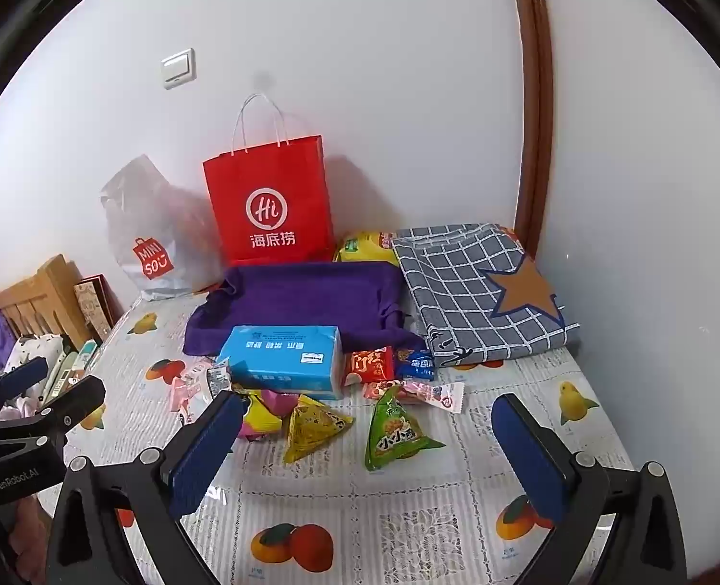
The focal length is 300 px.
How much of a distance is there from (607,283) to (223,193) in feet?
2.433

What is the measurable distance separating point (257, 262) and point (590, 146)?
717 millimetres

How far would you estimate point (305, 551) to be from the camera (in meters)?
0.197

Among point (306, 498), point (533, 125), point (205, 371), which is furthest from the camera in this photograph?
point (533, 125)

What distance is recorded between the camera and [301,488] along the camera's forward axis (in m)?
0.254

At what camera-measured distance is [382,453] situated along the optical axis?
10.75 inches

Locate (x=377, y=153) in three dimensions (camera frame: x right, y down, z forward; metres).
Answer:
(0.036, -0.303, 0.595)

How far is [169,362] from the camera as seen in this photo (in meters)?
0.416

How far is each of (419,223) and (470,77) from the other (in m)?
0.380

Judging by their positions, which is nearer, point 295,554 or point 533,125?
point 295,554

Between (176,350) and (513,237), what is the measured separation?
2.315 ft

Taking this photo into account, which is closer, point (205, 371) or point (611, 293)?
point (205, 371)

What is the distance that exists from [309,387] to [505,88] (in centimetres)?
71.8

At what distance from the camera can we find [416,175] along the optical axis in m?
0.621

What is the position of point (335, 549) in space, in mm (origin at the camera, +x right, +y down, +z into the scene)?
(-26, 240, 199)

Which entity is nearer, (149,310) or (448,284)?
(448,284)

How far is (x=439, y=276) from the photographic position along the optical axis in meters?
0.524

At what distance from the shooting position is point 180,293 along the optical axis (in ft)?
1.909

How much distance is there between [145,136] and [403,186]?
659 millimetres

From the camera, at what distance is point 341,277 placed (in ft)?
1.892

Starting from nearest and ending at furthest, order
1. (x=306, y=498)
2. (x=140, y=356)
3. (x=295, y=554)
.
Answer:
(x=295, y=554), (x=306, y=498), (x=140, y=356)

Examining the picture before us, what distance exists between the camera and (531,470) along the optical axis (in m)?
0.066

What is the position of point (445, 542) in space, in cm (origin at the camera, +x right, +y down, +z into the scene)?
(7.9, 23.5, 19.6)
